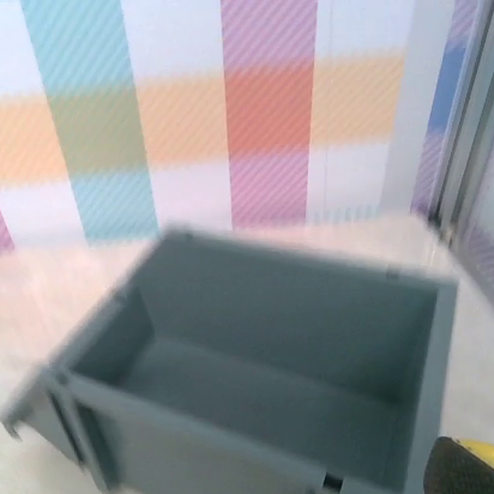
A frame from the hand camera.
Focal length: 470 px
By how much should the gripper move forward to bring its tips level with the grey bin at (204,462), in centimeters? A rough figure will do. Answer: 10 centimeters
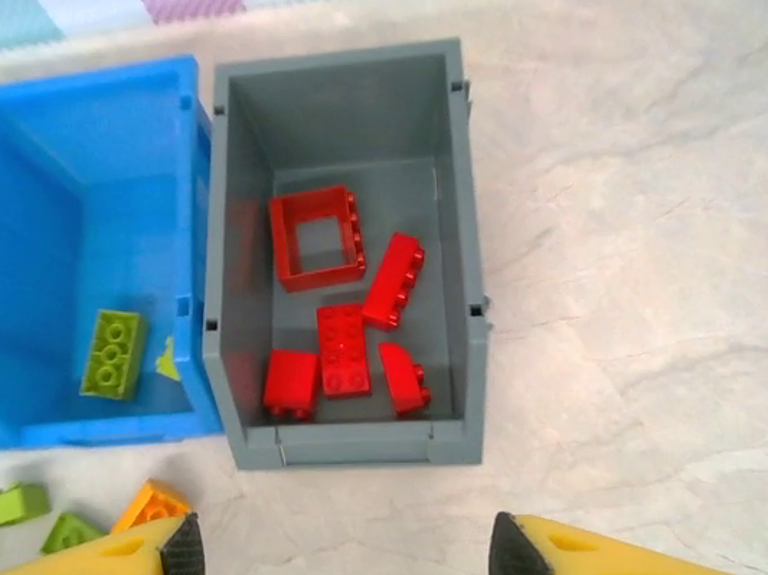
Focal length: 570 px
By how much should the gripper move forward to bring its tips level with the green lego, in centimeters? A rough figure will do. Answer: 30 centimeters
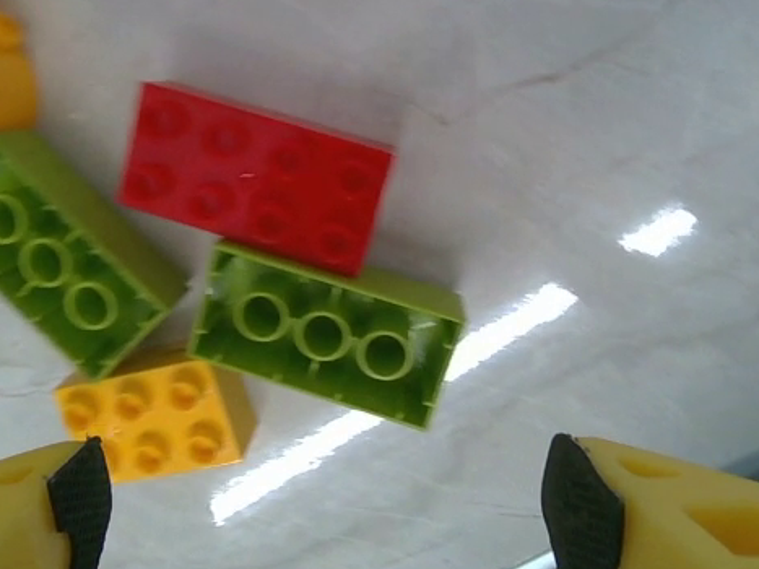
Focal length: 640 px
By how much should the gripper move forward to bring its tips level with the red brick at (255,178), in centimeters? A rough figure will do. Answer: 8 centimeters
